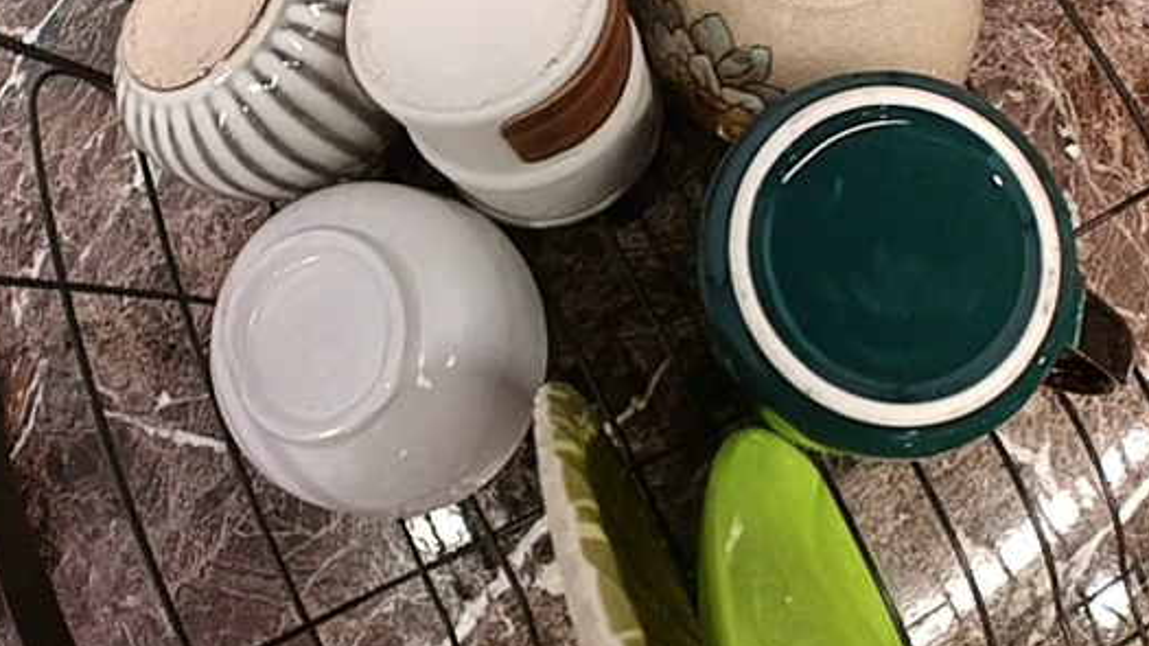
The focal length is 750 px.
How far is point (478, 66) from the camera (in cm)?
15.7
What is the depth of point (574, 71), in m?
0.157
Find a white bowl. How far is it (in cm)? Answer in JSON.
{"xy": [370, 349], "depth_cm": 19.2}
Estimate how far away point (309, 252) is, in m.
0.197
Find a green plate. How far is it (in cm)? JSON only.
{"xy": [830, 601], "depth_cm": 17.1}
